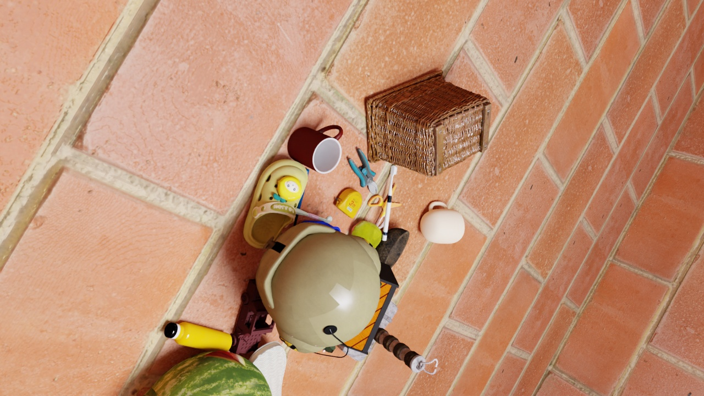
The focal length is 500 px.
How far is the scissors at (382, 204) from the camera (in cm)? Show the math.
Edges: (367, 204), (396, 187)
Real span across the line of sight ≈ 8.6 cm
Span in pixels = sqrt((396 - 367)^2 + (204 - 187)^2) = 34 px
Distance = focal length * real span / span in pixels = 500 * 8.6 / 34 = 126.5 cm
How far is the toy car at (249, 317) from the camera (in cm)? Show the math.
Edges: (254, 279), (235, 353)
Real span across the line of sight ≈ 16.3 cm
Span in pixels = sqrt((254 - 235)^2 + (353 - 279)^2) = 76 px
Distance = focal length * real span / span in pixels = 500 * 16.3 / 76 = 107.2 cm
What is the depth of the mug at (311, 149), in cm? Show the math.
Edges: (287, 149), (341, 149)
Real span across the line of sight ≈ 10.9 cm
Span in pixels = 341 - 287 = 54 px
Distance = focal length * real span / span in pixels = 500 * 10.9 / 54 = 100.9 cm
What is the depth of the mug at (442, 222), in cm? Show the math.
Edges: (419, 223), (464, 223)
Real span across the line of sight ≈ 12.6 cm
Span in pixels = 464 - 419 = 45 px
Distance = focal length * real span / span in pixels = 500 * 12.6 / 45 = 140.0 cm
